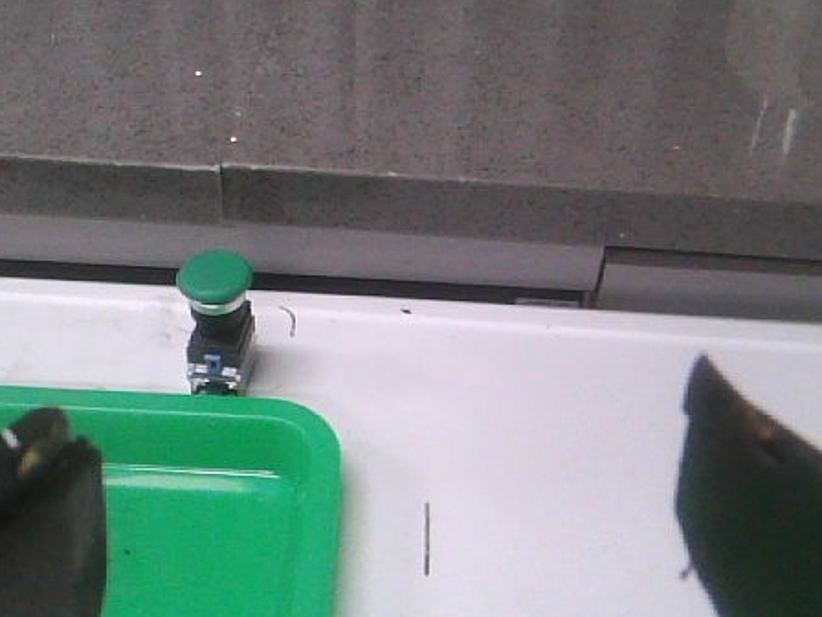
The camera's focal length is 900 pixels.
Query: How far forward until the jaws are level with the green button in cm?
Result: approximately 31.9 cm
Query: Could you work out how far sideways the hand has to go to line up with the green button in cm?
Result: 8.2 cm to the left
